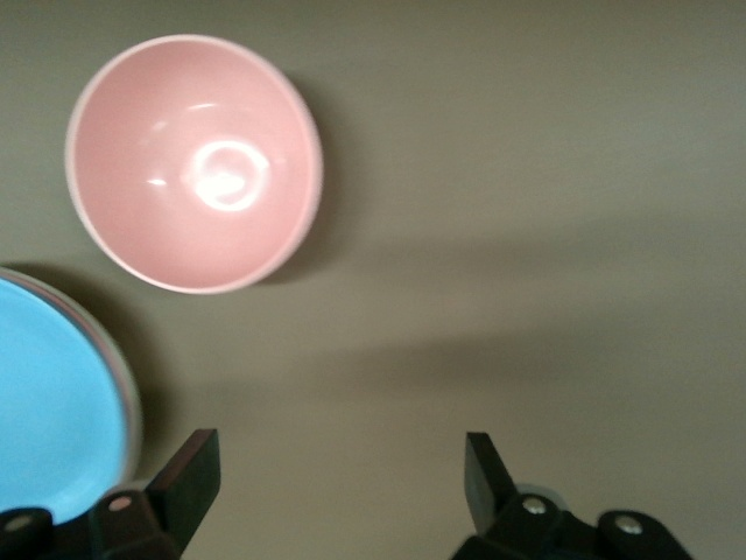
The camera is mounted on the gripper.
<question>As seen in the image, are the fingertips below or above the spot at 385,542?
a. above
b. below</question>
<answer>a.</answer>
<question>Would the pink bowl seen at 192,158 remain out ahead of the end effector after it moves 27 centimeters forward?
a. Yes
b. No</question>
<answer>b.</answer>
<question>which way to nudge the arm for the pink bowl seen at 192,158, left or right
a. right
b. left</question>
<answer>b.</answer>
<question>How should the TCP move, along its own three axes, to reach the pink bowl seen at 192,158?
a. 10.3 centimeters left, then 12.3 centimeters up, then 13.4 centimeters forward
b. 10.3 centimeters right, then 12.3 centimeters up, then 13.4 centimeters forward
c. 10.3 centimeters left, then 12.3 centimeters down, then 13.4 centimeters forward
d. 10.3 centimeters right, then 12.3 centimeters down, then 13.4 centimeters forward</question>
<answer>a.</answer>
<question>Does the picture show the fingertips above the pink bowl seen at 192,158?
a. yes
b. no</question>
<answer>b.</answer>
